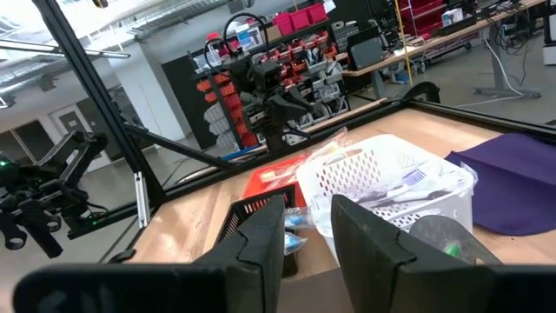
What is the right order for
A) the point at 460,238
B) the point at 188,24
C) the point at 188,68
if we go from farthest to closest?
the point at 188,24 > the point at 188,68 > the point at 460,238

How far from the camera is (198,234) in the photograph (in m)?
0.530

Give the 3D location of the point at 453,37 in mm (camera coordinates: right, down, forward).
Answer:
(1378, -945, 2195)

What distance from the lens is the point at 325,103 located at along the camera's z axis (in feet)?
7.696

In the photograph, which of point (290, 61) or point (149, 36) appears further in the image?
point (149, 36)

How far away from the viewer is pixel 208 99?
2802 mm

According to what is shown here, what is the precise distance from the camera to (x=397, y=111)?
29.25 inches

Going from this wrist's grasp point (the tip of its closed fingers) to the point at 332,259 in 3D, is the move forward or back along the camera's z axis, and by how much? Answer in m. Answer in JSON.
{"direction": "forward", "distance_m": 0.154}

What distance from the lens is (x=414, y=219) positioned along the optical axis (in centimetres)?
24.0

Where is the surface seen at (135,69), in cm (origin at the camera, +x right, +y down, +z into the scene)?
(-250.3, -152.4, 485.5)

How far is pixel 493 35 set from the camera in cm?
247.4

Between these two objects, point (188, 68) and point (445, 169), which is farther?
point (188, 68)

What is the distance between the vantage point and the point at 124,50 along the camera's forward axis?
187.27 inches

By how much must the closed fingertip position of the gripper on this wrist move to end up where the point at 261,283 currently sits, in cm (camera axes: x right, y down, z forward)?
(-1.4, 0.6, -5.4)

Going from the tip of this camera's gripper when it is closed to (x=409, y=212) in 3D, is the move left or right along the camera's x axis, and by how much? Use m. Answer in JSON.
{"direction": "right", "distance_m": 0.100}

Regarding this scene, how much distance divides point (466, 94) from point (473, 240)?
335.6 cm

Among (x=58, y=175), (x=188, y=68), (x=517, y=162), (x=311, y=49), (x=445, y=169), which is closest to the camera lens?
(x=445, y=169)

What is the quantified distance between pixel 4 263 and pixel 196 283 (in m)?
4.641

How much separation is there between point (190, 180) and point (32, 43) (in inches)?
158.87

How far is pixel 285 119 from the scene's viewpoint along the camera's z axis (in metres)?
0.558

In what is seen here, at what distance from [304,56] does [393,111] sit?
162.8 cm

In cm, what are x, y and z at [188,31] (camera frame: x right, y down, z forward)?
(-156.2, -216.6, 480.7)

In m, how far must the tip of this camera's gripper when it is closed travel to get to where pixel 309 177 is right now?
0.311

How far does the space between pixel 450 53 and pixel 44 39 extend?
6228mm

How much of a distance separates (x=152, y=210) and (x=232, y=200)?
271mm

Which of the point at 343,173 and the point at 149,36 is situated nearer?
the point at 343,173

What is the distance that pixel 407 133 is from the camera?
0.599 m
